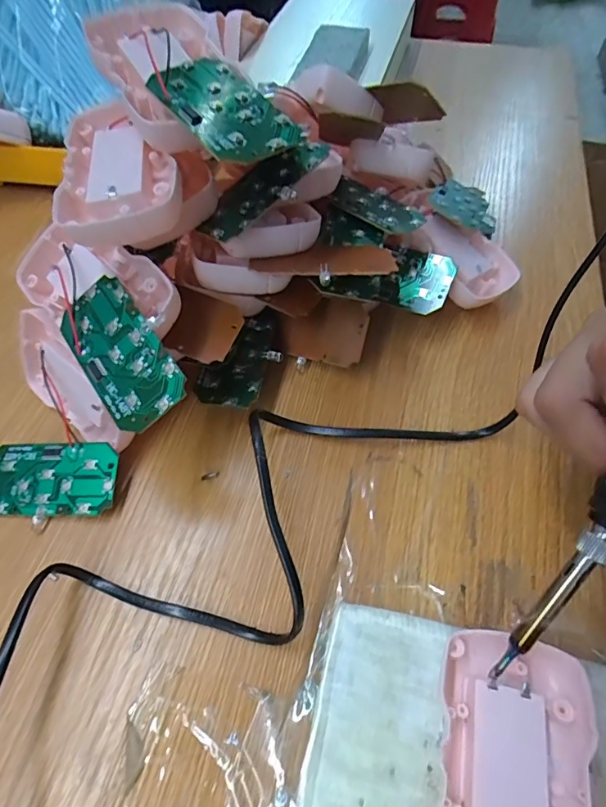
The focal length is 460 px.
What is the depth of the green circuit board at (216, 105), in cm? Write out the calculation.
Opposite edges: (146, 82), (305, 140)
Actual span ≈ 7.0 cm
Apparent span = √((305 − 146)² + (140 − 82)²) = 169 px
Depth = focal length × actual span / apparent span = 460 × 7.0 / 169 = 19.1 cm
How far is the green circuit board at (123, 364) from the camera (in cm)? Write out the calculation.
Opposite edges: (80, 295), (162, 416)
Actual span ≈ 6.6 cm
Apparent span = √((162 − 80)² + (416 − 295)²) = 146 px
Depth = focal length × actual span / apparent span = 460 × 6.6 / 146 = 20.8 cm
